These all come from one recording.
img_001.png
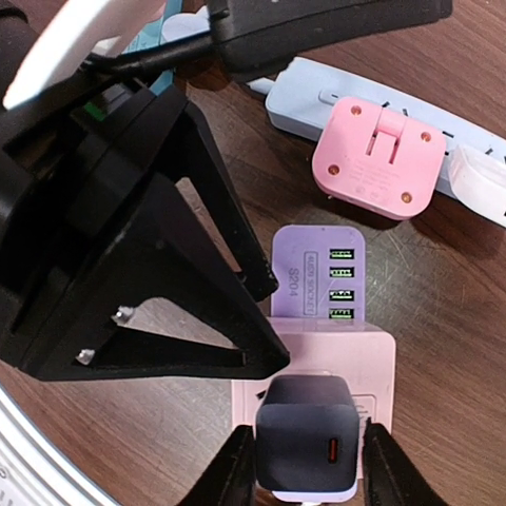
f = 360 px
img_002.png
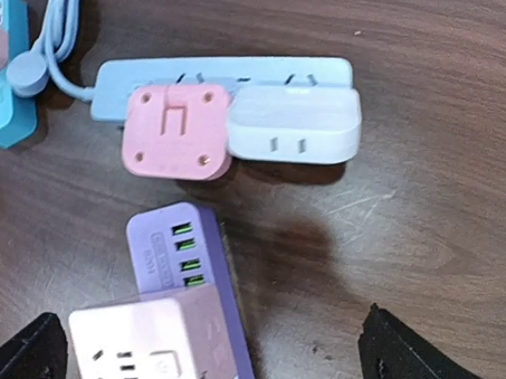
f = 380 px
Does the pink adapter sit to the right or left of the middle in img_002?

left

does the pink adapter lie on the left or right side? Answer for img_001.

right

